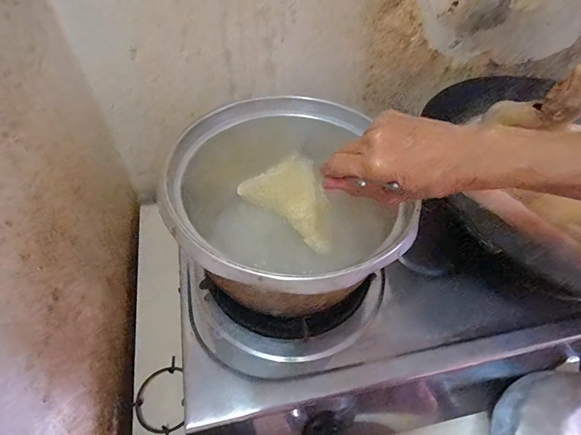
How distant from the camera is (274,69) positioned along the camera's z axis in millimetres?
547

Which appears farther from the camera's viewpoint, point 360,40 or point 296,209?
point 360,40

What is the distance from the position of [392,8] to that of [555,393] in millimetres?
550

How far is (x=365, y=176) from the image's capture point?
0.893 feet

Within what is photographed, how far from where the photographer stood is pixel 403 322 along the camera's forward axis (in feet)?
1.512

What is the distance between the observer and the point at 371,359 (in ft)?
1.421

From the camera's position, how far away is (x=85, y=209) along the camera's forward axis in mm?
439

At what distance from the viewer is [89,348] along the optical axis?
40.3cm

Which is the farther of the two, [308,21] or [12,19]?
[308,21]

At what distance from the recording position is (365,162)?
26.7cm

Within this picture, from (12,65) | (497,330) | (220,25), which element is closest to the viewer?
(12,65)

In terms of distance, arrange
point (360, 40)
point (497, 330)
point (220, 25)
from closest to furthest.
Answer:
point (497, 330)
point (220, 25)
point (360, 40)

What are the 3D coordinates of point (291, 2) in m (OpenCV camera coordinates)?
(0.001, -0.294, 0.478)

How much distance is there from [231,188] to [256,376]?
0.235 metres

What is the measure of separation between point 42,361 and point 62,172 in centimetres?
19.8

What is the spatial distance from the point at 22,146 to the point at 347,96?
0.479 metres

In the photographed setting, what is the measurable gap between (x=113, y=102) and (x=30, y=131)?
0.737 ft

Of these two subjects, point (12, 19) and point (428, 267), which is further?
point (428, 267)

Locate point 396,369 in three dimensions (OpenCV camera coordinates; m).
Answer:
(0.131, 0.189, 0.434)

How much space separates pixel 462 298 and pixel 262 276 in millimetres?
314

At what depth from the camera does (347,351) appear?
1.404 feet

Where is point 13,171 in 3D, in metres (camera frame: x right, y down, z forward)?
(-0.238, -0.040, 0.302)

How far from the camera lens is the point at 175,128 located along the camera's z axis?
0.595 metres
